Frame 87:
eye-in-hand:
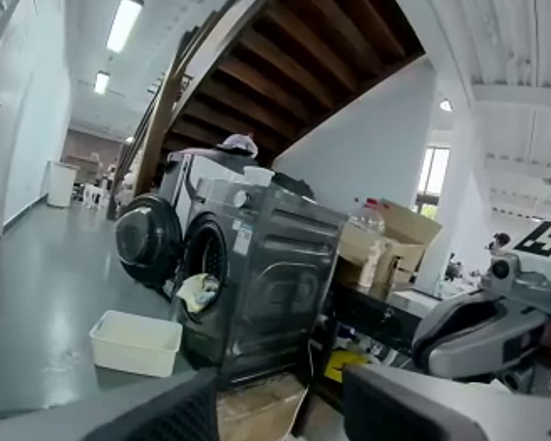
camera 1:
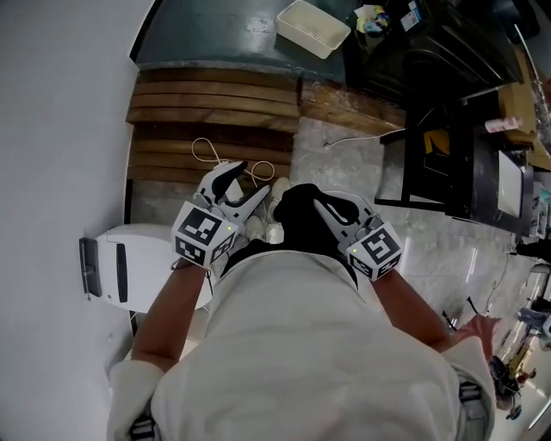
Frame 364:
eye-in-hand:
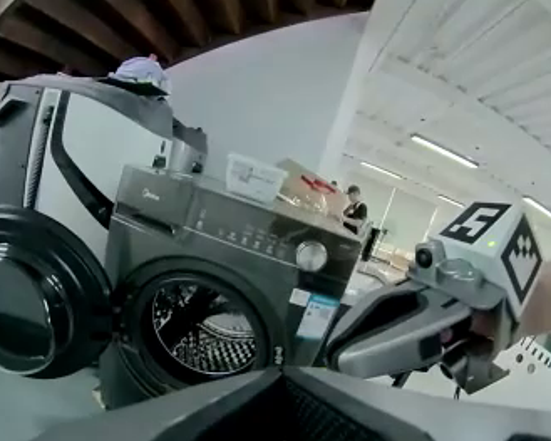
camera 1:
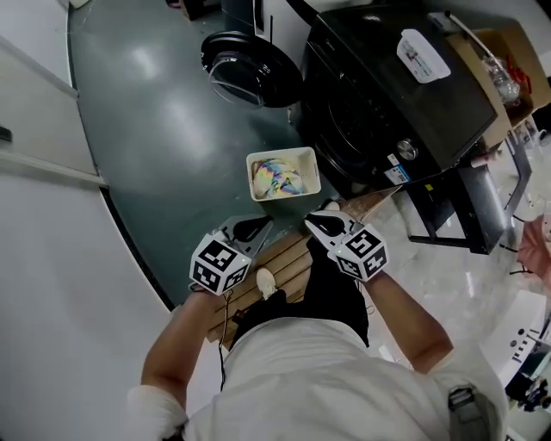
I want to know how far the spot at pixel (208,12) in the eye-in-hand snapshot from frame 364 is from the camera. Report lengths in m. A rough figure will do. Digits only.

1.5

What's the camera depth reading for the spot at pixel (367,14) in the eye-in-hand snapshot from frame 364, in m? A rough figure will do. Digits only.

1.7

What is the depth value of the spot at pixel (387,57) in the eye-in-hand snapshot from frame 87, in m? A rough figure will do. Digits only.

2.0

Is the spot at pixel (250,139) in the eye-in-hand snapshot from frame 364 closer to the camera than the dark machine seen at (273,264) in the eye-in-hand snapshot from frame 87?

no

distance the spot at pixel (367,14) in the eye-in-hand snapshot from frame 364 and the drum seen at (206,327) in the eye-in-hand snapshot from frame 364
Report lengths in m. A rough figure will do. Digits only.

2.5

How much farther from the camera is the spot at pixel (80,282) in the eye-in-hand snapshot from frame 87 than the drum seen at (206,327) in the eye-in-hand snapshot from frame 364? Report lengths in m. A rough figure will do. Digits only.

0.4

